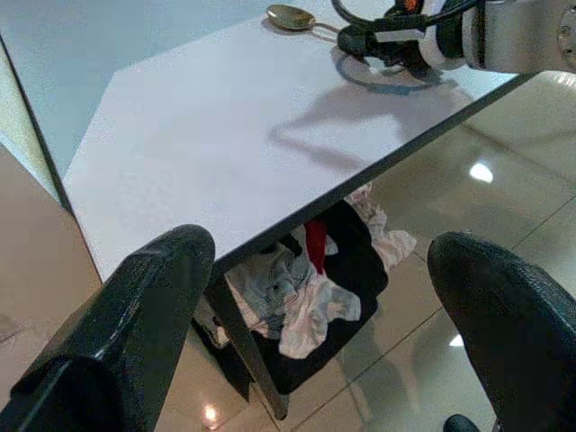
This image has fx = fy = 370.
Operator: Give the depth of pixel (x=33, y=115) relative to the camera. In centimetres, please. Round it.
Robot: Looks like 33 cm.
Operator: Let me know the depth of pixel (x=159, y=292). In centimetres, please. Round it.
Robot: About 7 cm.
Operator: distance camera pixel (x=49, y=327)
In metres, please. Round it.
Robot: It's about 0.33 m away.
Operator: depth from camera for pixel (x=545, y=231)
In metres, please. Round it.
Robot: Maybe 1.04 m.
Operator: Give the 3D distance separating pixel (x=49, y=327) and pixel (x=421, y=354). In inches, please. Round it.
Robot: They're about 31 in apart.
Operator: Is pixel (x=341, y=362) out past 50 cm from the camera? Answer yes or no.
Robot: yes
